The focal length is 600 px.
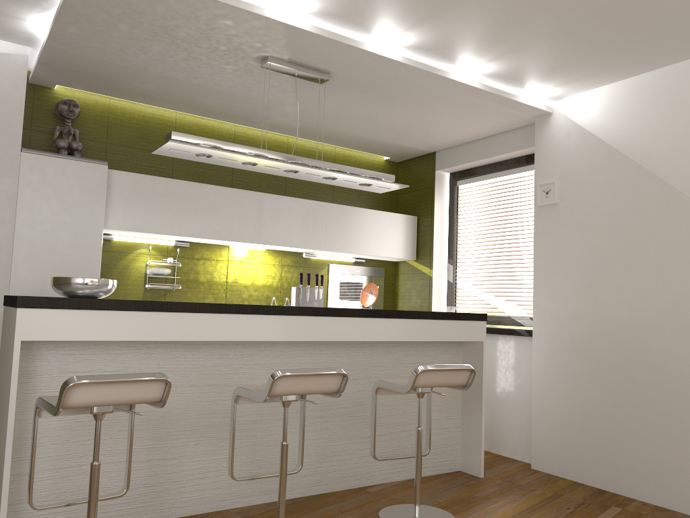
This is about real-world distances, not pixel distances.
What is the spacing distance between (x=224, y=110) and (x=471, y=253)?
8.32ft

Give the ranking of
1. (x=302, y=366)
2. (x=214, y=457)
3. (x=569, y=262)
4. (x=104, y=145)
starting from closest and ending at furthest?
(x=214, y=457) < (x=302, y=366) < (x=569, y=262) < (x=104, y=145)

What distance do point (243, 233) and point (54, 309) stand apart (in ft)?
7.37

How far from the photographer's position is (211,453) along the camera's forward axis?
327 centimetres

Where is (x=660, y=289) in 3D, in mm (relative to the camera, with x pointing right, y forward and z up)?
(1981, 3751, -188)

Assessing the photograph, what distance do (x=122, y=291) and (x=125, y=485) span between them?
2.26m

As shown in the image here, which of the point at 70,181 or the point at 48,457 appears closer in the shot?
the point at 48,457

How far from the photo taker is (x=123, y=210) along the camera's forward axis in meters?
4.32

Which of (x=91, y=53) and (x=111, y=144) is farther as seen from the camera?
(x=111, y=144)

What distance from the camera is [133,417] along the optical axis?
2.62 m

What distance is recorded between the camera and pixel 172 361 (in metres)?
3.18

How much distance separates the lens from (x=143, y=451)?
121 inches

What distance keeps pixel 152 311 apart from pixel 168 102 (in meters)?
2.29

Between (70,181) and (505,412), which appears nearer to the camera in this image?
(70,181)

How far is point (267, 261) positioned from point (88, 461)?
8.66 ft

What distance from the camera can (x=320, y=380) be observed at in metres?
2.74

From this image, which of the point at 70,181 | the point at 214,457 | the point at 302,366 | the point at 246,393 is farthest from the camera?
the point at 70,181

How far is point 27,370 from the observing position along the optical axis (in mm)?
2799

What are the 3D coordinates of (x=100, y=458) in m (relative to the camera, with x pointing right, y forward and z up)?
(-1.21, 2.96, -0.99)

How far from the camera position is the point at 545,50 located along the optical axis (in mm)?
3663

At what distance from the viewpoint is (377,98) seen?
172 inches

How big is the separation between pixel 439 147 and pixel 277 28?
2.61 m

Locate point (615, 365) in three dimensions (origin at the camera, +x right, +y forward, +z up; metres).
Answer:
(1.79, 3.96, -0.71)
